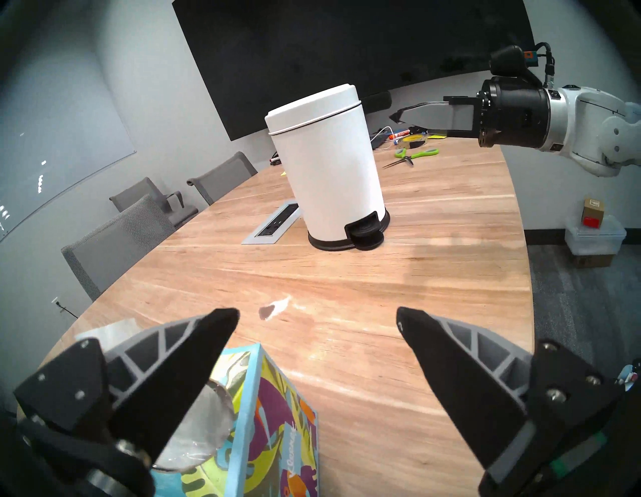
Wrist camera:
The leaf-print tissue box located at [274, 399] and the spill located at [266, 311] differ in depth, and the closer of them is the leaf-print tissue box.
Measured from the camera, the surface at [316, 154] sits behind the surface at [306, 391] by 11.6 centimetres.
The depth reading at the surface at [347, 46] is 96.3 centimetres.
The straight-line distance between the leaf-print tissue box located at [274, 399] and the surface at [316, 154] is 33.5 centimetres.
